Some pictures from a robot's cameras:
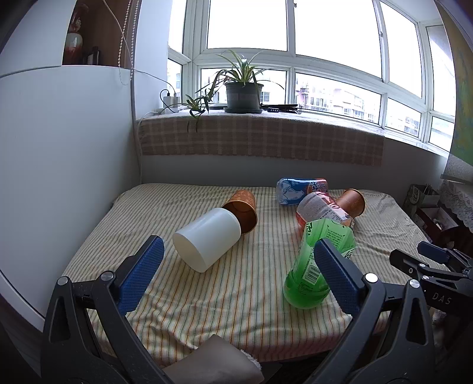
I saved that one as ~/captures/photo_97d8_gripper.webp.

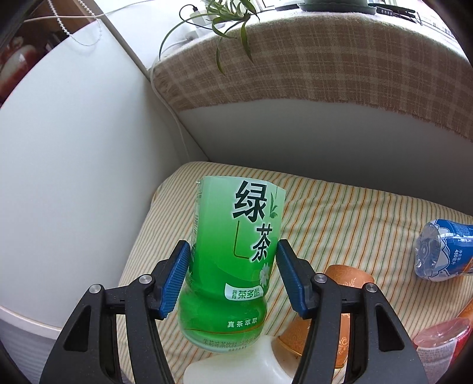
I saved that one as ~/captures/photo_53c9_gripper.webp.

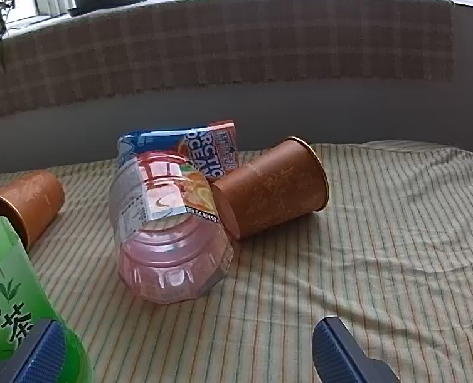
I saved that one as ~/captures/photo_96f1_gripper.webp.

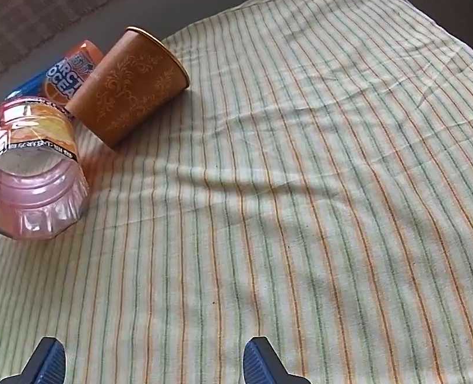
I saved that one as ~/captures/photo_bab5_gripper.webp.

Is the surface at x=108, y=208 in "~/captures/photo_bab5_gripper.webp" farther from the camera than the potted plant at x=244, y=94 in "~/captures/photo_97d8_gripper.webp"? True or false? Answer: False
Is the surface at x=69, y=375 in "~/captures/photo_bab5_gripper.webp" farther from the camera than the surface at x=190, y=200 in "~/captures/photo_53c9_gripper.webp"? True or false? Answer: False
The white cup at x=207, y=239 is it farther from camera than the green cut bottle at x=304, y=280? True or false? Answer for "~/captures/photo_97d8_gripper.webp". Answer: True
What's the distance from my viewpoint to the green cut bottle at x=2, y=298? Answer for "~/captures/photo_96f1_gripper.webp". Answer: About 0.136 m
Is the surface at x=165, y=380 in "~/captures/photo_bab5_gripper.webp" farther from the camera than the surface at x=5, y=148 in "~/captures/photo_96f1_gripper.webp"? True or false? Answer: False
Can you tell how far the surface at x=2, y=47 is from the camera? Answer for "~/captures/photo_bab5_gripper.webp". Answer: About 0.424 m
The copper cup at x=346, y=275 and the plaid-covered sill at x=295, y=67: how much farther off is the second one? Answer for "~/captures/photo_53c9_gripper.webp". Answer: About 0.074 m
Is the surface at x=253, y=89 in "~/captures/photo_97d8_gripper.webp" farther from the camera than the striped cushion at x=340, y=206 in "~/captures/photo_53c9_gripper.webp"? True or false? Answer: True
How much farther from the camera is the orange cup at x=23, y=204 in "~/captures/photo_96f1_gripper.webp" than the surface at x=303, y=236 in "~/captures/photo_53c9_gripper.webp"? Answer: 0.112 m
